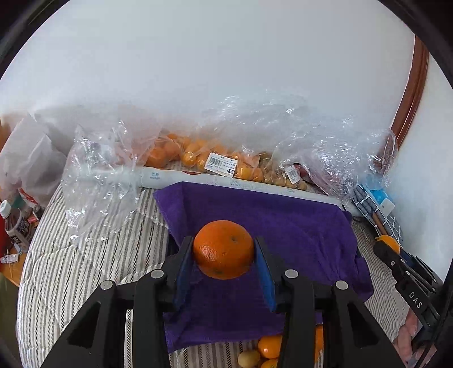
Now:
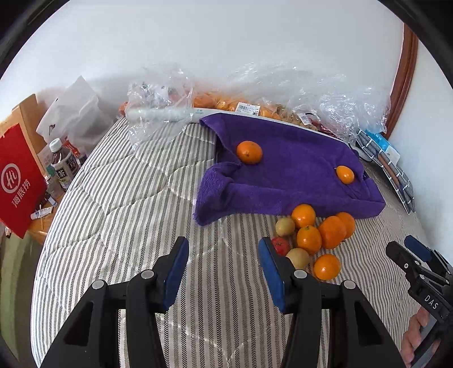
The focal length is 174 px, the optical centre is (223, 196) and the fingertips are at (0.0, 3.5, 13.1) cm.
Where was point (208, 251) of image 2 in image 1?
out of view
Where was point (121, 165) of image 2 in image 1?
[65, 258]
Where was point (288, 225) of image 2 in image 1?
[252, 357]
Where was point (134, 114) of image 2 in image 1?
[71, 186]
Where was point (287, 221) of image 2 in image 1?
[252, 353]
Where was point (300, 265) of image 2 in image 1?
out of view
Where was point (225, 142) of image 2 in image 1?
[180, 236]
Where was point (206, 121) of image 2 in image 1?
[159, 202]
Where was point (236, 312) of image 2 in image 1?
out of view
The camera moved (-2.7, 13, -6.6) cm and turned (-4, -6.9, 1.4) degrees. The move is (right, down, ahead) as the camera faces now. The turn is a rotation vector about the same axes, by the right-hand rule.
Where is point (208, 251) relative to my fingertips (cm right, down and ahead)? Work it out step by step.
In image 1: out of view, so can't triangulate
Estimated depth ≈ 17.9 cm
Right of the camera ≈ -1.7 cm
Down from the camera ≈ 5.8 cm
From the fingertips = (right, down, depth) − fingertips = (-1.7, 5.8, 17.9) − (0.0, 3.5, 13.1) = (-1.7, 2.3, 4.8) cm
Between the fingers? no
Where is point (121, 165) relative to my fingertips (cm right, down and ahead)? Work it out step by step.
In image 1: (65, 258)
Lens distortion: too large to triangulate
Estimated depth ≈ 24.6 cm
Right of the camera ≈ -16.6 cm
Down from the camera ≈ -5.1 cm
From the fingertips = (right, down, depth) − fingertips = (-16.6, -5.1, 24.6) − (0.0, 3.5, 13.1) = (-16.6, -8.6, 11.5) cm
Between the fingers? no
